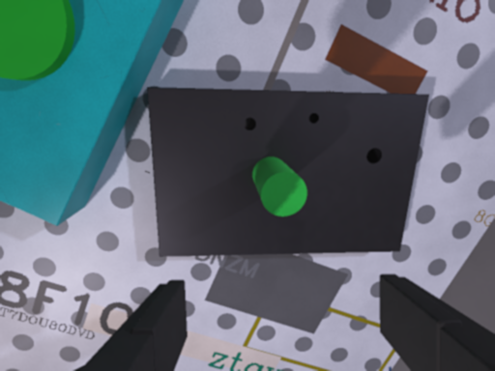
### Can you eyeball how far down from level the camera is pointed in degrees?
About 74°.

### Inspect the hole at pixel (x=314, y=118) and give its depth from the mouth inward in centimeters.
About 1 centimetre.

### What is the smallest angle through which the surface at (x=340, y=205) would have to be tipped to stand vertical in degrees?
About 90°.

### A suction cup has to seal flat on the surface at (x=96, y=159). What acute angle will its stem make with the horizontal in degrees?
About 0°.

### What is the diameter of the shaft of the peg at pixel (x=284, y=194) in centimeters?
About 2 centimetres.

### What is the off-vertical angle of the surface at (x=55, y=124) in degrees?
About 90°.

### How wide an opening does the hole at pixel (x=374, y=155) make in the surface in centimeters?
About 1 centimetre.

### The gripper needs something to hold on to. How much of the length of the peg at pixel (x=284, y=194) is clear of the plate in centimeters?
About 4 centimetres.

